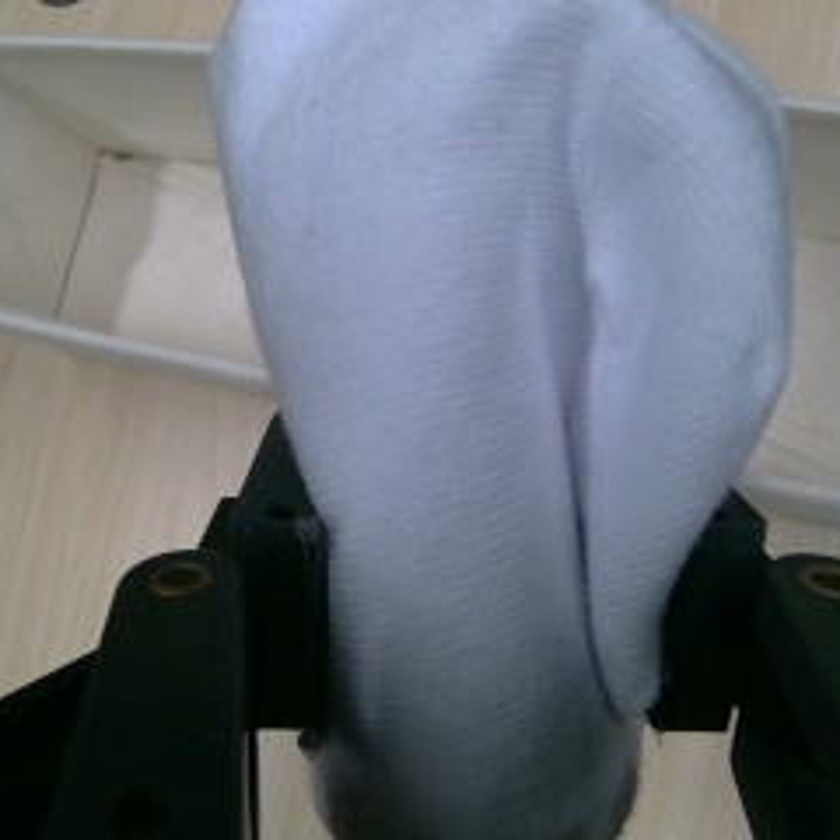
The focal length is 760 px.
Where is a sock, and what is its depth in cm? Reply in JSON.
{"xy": [498, 351], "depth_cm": 7.3}
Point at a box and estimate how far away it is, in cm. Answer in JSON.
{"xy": [8, 194], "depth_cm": 33.3}
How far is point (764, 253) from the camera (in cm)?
7.0
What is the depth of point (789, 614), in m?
0.069
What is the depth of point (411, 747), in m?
0.079
